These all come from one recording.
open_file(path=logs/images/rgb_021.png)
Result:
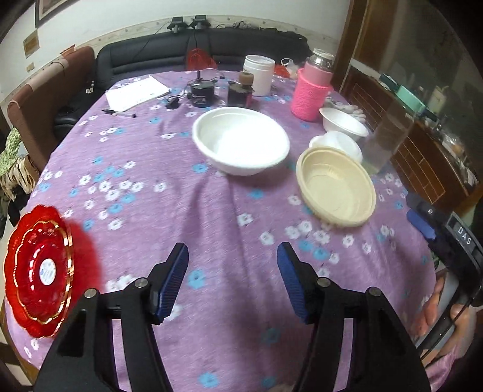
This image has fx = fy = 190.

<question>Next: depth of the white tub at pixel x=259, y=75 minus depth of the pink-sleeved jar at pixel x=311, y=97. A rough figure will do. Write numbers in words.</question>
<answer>Five centimetres.</answer>
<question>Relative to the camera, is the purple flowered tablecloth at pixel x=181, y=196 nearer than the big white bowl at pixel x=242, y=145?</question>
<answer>Yes.</answer>
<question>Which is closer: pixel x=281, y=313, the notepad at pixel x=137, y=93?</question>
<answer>Pixel x=281, y=313.</answer>
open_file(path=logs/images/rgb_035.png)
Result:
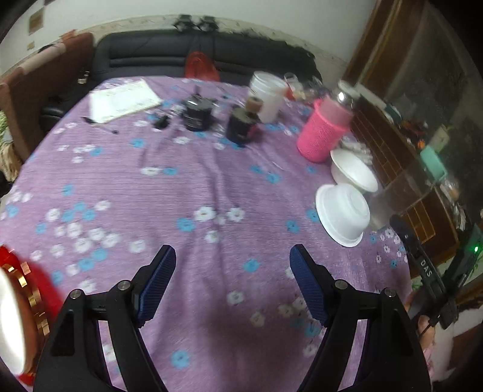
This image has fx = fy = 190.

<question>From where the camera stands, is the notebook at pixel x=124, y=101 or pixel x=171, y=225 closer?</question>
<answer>Pixel x=171, y=225.</answer>
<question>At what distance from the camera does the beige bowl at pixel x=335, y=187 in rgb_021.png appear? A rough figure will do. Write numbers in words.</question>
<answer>Twenty-nine centimetres.</answer>
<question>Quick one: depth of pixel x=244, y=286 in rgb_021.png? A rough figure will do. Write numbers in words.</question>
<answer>Twenty centimetres.</answer>
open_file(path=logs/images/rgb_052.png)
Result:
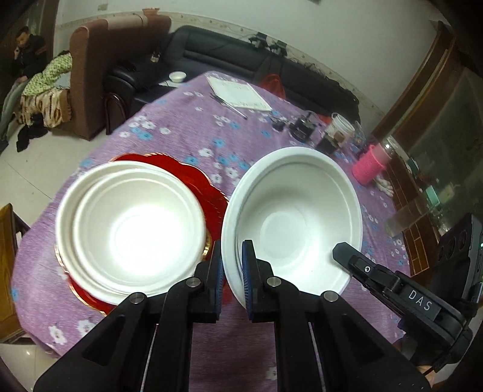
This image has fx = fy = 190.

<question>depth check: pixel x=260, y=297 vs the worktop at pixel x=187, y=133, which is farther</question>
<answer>The worktop at pixel x=187, y=133.</answer>
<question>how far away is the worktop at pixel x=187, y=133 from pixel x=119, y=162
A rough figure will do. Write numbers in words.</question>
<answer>Nineteen centimetres.</answer>
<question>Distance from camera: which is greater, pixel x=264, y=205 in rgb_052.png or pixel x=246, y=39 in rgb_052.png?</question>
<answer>Pixel x=246, y=39 in rgb_052.png.</answer>
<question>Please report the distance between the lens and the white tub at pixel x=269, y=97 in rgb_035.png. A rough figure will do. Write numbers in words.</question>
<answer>Thirty-five centimetres.</answer>
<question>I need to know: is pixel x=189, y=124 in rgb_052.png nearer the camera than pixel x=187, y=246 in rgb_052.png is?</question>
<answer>No.</answer>
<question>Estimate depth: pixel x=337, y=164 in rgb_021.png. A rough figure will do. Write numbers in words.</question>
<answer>Twenty-nine centimetres.</answer>
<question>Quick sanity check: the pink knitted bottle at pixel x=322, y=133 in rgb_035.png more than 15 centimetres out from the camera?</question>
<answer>Yes.</answer>
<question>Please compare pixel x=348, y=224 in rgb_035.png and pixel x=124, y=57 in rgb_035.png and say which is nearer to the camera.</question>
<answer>Pixel x=348, y=224 in rgb_035.png.</answer>
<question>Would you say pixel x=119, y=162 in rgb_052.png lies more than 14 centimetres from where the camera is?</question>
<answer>Yes.</answer>
